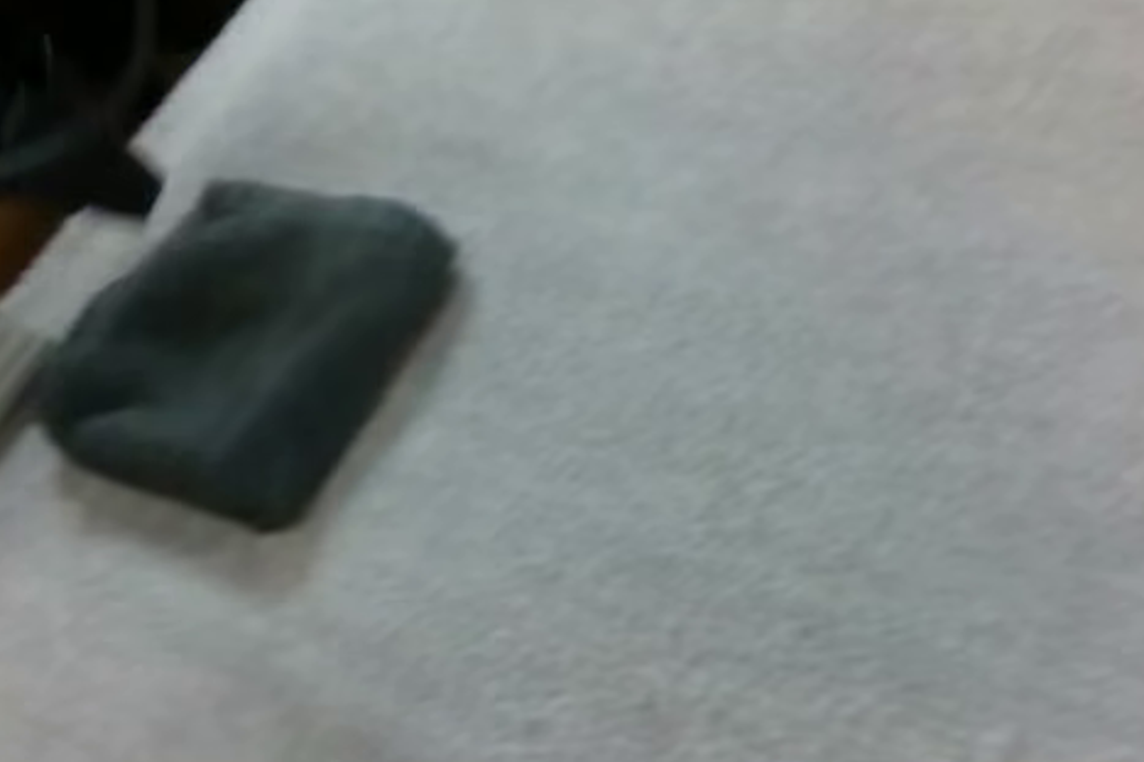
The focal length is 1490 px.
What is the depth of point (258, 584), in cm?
56.5
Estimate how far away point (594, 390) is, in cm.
55.0
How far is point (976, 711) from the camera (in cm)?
42.8
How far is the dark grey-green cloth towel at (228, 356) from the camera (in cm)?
60.3
